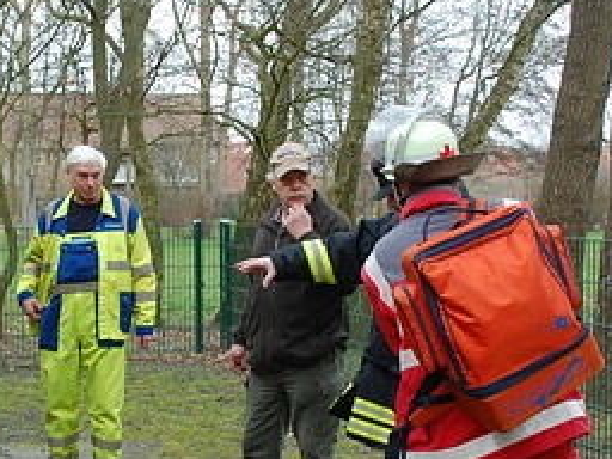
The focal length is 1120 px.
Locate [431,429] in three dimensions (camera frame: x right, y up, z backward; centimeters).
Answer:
(41, -66, -377)

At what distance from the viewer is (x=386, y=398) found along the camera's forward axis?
14.9 feet

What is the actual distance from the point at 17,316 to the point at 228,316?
2715 millimetres

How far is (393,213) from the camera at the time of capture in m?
4.51

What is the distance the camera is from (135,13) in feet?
49.9

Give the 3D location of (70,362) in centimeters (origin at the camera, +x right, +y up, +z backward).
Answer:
(-128, -73, -601)

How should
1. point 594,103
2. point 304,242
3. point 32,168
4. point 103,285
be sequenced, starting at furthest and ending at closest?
point 32,168
point 594,103
point 103,285
point 304,242

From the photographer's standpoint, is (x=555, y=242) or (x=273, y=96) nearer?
(x=555, y=242)

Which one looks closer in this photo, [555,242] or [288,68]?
[555,242]

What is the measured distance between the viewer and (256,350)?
518 centimetres

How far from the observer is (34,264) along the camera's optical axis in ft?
20.4

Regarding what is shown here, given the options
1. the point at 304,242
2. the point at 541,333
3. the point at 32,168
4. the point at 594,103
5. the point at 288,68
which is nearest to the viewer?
the point at 541,333

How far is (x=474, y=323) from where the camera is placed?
3.45 m

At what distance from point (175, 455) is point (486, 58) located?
1860cm

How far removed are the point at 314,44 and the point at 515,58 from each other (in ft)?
7.06

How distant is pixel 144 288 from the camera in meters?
6.17

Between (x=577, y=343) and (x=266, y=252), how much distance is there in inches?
75.7

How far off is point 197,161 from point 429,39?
17652 mm

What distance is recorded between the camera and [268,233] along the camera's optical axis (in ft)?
17.4

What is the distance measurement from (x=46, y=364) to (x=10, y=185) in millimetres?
29383

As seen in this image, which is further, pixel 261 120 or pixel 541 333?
pixel 261 120

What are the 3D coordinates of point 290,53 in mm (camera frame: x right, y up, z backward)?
(-177, 1851, -11990)

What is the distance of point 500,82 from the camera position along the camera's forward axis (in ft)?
42.5
